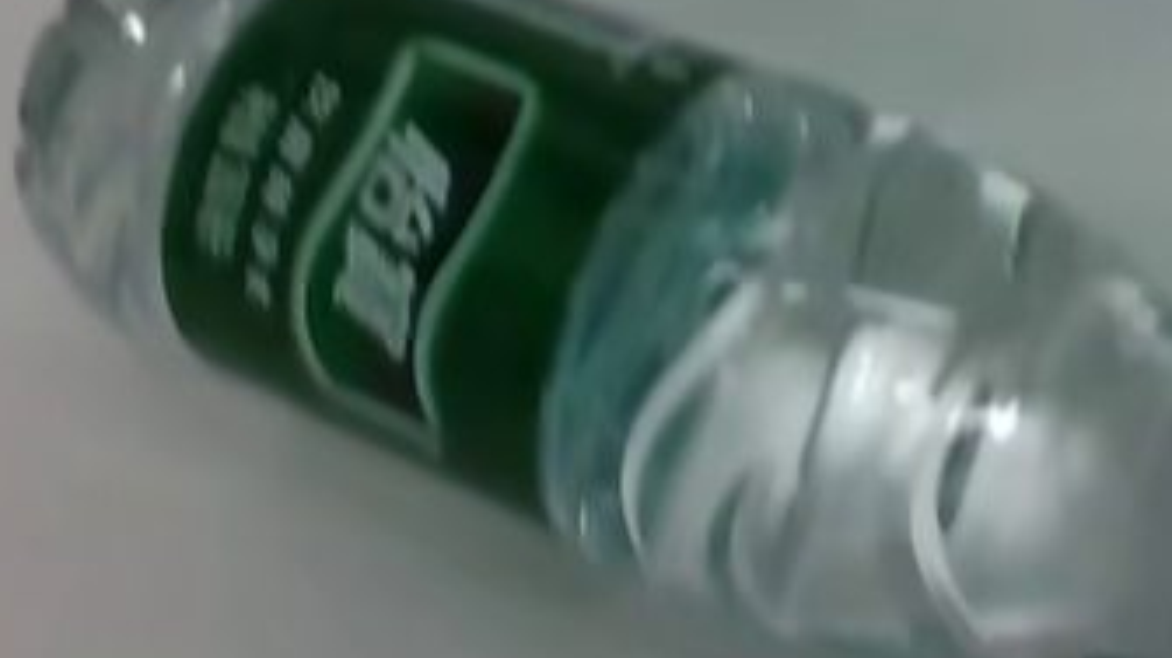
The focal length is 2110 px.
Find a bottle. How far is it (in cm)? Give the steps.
Position in the image: (753, 323)
Opposite edges: (660, 586), (857, 103)
Span in pixels = sqrt((857 - 660)^2 + (586 - 103)^2) = 522 px
Actual span: about 5.8 cm
Distance from the camera = focal length * actual span / span in pixels = 2110 * 5.8 / 522 = 23.4 cm
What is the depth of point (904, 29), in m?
0.34
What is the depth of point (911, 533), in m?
0.22
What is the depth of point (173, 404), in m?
0.28
